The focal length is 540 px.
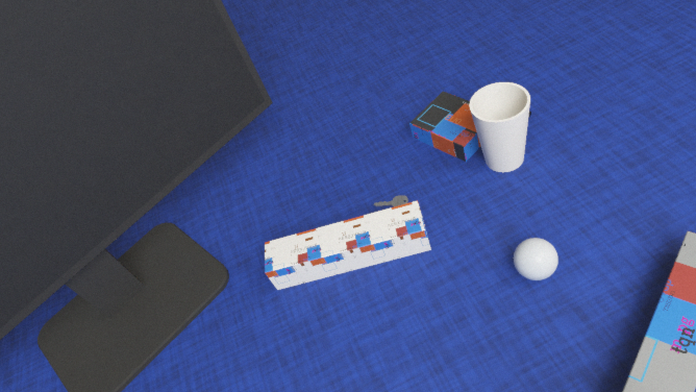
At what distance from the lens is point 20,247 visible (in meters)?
0.539

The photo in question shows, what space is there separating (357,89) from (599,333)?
0.499 m

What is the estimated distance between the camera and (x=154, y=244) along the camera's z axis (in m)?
0.724

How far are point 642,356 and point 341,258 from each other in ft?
0.998

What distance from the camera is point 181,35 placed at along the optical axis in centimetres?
57.2

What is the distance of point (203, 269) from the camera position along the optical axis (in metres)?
0.670

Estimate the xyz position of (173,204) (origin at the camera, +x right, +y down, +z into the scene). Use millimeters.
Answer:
(-253, 13, 780)

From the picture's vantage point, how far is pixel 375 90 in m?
0.818

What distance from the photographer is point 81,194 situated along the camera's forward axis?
56.3 centimetres

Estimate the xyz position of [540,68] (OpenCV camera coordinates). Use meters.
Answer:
(0.269, -0.178, 0.747)

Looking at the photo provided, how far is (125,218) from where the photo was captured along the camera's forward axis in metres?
0.610

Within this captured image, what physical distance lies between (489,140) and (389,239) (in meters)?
0.162

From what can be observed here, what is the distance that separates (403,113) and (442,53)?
5.38 inches

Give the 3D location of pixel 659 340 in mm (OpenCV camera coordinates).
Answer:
(258, 120, 437)

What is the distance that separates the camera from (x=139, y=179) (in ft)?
1.978

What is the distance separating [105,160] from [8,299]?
172 millimetres

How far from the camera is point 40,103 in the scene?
1.643ft

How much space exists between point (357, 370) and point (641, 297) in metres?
0.283
